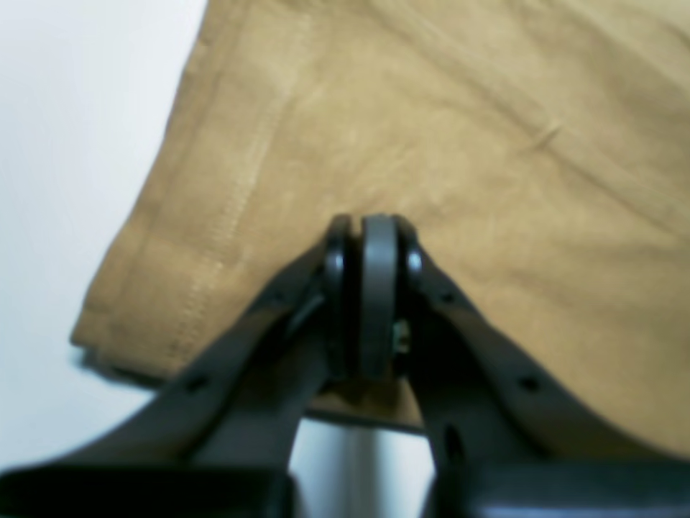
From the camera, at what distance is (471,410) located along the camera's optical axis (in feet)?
0.22

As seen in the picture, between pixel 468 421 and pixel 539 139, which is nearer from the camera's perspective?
pixel 468 421

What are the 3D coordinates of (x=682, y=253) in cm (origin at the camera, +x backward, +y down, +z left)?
(-16.6, -0.2, -15.2)

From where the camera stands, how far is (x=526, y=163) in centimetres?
15.7

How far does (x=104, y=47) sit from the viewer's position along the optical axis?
12.6cm

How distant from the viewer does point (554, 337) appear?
0.15m

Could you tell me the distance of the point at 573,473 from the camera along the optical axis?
0.128 ft

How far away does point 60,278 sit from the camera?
11.9cm

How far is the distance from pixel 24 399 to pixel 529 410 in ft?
0.44

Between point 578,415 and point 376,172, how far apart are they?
10.6 centimetres

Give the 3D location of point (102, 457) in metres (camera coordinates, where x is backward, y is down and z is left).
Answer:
(-0.049, 0.025, 0.030)

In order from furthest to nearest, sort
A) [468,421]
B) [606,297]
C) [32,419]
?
[606,297], [32,419], [468,421]

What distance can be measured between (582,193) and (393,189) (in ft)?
0.28

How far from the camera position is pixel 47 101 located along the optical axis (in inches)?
4.81

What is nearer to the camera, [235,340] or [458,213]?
[235,340]

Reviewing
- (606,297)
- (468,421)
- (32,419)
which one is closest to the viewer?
(468,421)

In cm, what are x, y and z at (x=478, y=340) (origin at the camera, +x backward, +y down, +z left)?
(-7.1, 1.5, -2.5)

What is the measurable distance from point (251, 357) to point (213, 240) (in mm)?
65

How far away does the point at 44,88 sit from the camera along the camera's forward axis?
0.402 ft

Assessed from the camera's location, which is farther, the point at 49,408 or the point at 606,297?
the point at 606,297

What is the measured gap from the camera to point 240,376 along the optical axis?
66 mm

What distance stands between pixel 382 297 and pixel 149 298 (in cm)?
7.1
